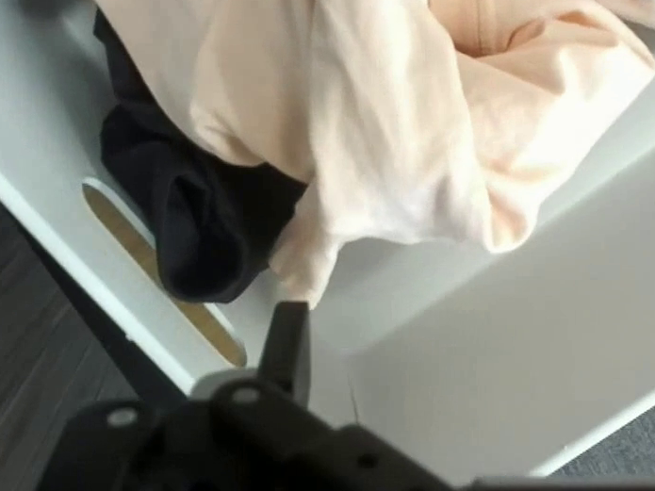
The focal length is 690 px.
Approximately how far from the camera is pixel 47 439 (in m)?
0.64

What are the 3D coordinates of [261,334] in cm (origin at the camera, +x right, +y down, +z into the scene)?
(-3.2, 4.3, 34.1)

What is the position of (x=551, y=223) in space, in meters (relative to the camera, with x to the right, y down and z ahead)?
(0.136, -0.013, 0.411)

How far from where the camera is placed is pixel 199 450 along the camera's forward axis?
0.11 metres

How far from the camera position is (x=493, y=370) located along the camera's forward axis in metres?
0.35

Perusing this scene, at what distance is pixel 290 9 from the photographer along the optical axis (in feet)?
0.74

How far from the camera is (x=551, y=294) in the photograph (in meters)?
0.37

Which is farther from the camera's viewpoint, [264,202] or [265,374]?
[264,202]

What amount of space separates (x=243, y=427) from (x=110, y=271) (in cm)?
15.4

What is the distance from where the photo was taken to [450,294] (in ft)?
1.37

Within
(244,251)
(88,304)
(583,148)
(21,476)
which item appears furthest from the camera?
(88,304)

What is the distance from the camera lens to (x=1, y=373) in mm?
628

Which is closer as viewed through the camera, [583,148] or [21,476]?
[583,148]

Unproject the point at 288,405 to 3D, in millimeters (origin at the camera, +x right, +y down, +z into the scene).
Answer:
(-6, 26, 113)

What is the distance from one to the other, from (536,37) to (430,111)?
60 millimetres

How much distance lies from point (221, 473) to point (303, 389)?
0.094 feet

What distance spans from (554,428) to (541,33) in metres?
0.17

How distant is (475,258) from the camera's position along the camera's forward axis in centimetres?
41.4

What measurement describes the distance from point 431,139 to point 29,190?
0.432 feet

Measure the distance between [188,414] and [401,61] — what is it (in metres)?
0.13

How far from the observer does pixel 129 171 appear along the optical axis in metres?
0.29

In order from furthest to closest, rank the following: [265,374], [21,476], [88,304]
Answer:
[88,304] → [21,476] → [265,374]

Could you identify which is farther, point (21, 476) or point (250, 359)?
point (21, 476)
